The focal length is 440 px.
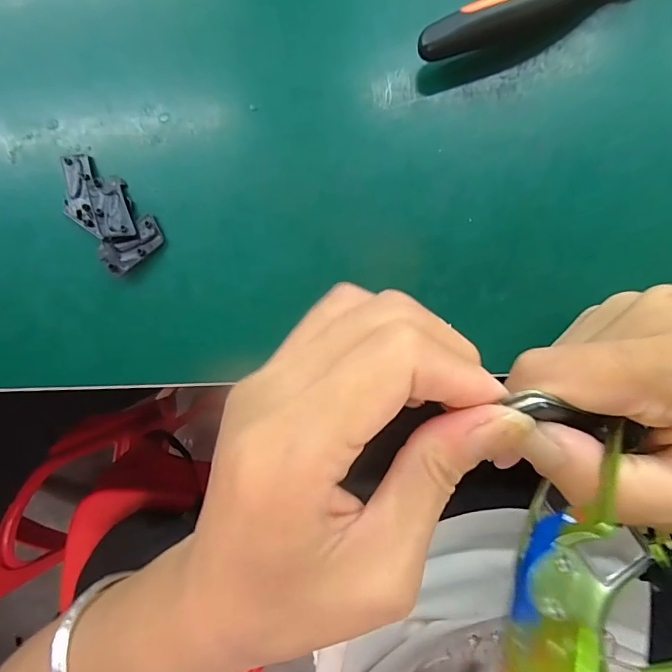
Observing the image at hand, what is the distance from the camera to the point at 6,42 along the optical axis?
0.231 metres

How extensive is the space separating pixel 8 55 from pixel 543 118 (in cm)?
27.2

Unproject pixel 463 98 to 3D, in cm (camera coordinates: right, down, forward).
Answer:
(6.0, -11.1, 20.6)

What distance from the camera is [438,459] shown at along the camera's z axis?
0.123m

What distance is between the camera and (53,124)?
23.1cm

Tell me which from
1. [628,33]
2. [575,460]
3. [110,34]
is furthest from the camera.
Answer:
[110,34]

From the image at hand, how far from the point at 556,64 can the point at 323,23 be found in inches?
4.32

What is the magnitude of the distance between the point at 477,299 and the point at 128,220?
178 mm

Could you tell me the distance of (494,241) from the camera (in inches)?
8.14

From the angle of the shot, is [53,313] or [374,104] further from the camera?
[53,313]

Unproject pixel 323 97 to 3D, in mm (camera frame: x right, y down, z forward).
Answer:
(-6, -116, 214)

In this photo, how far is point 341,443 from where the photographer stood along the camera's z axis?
10.4 cm

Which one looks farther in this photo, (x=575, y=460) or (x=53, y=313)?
(x=53, y=313)

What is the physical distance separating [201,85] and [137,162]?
0.050m

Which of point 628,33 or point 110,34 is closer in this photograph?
point 628,33

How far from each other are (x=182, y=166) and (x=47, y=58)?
0.092 metres

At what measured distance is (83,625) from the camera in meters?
0.185

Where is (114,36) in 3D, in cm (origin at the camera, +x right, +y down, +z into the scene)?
(-11.2, -15.1, 22.3)

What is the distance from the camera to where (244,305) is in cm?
22.1

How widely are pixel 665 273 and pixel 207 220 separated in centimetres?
21.5

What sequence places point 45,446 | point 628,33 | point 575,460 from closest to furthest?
point 575,460
point 628,33
point 45,446

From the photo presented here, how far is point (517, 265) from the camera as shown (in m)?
0.205

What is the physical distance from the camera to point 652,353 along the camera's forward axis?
11.8 cm
